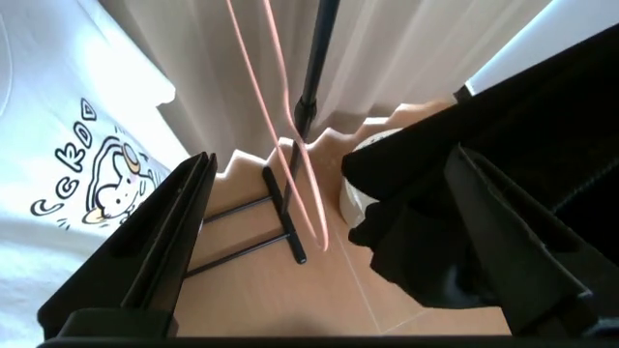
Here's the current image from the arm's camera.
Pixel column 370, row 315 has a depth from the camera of 119.1 centimetres.
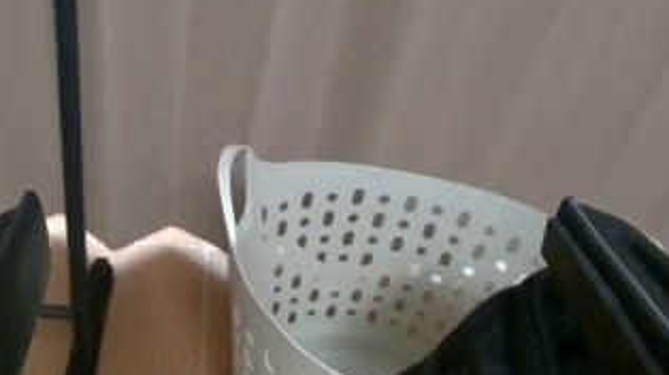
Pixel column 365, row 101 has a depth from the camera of 103.7 centimetres.
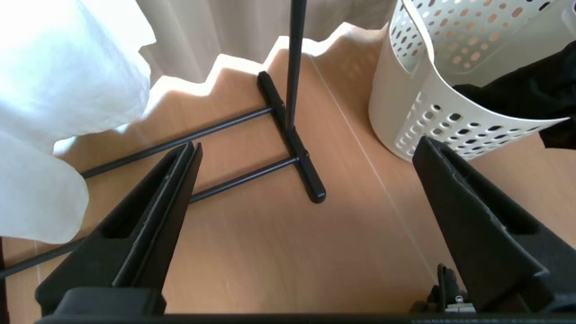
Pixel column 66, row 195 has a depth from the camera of 40.2 centimetres.
